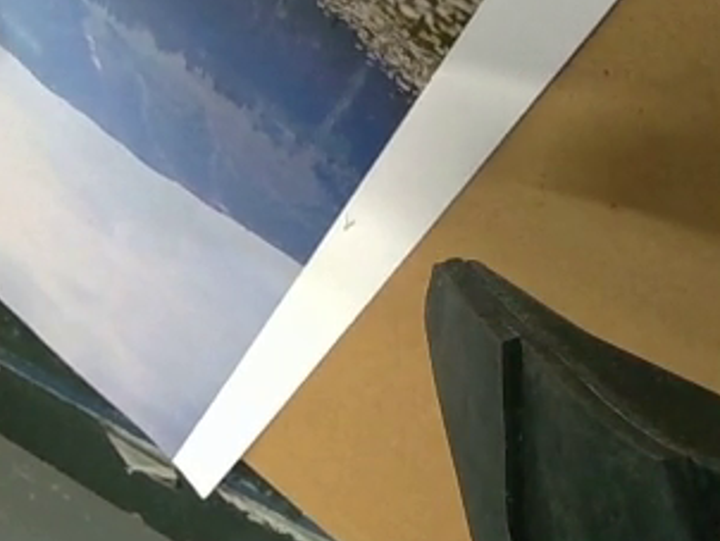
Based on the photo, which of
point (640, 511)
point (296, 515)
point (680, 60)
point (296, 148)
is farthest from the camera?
point (296, 515)

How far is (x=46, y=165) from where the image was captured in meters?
0.26

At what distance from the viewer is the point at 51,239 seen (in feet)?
0.92

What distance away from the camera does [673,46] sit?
0.14 metres

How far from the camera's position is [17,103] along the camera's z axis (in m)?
0.24

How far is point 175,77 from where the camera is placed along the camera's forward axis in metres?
0.20

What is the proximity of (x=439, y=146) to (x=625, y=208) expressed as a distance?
35 mm

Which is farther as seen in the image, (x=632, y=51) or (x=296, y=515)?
(x=296, y=515)

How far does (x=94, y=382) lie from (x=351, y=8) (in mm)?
204

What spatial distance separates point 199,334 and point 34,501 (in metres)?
0.24

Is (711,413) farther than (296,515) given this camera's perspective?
No

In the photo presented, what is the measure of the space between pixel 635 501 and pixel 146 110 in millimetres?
165

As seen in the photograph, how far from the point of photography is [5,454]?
436 mm

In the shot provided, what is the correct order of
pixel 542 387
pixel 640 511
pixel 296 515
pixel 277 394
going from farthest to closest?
1. pixel 296 515
2. pixel 277 394
3. pixel 542 387
4. pixel 640 511

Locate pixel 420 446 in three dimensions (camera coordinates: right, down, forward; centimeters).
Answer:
(1.4, 4.2, 23.9)

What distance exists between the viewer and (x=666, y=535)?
2.89 inches

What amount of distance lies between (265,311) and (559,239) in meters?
0.09

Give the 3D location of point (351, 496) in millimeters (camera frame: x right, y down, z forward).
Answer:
(-3, 63, 273)

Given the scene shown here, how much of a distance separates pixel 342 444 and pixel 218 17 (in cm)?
12.4

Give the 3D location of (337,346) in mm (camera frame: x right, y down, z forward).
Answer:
(-6, 18, 232)

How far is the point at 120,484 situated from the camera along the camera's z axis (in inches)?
14.71

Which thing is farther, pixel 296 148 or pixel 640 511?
pixel 296 148

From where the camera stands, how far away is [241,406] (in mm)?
276
